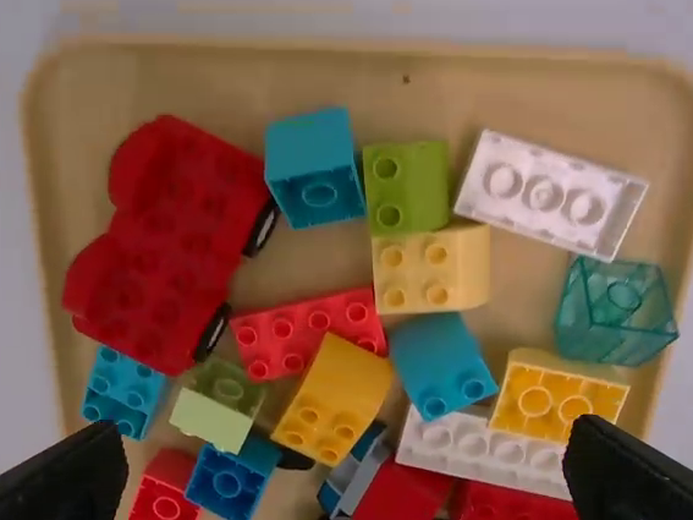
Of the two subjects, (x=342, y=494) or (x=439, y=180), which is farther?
(x=342, y=494)

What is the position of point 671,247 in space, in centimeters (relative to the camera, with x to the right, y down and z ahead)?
(12.9, -0.5, 18.9)

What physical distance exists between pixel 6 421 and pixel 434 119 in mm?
266

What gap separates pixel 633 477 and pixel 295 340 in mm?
148

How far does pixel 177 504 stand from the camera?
0.22m

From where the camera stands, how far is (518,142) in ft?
0.58

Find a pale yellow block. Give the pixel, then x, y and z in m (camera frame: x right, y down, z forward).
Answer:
[432, 269], at (0.033, 0.004, 0.182)

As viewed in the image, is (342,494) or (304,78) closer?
(304,78)

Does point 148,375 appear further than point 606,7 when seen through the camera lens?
Yes

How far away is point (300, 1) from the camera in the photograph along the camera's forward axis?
0.18m

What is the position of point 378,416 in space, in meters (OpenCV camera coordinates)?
(0.015, 0.074, 0.223)

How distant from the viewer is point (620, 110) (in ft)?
0.59

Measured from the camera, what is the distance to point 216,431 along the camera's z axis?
7.83 inches

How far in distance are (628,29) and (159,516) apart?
0.29m

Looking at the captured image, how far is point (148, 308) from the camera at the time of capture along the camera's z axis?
188 mm

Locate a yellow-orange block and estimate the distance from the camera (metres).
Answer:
[335,395], 0.189 metres

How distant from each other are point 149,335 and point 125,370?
0.03m

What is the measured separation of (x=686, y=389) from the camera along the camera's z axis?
0.682 ft

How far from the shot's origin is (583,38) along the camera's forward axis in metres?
0.18
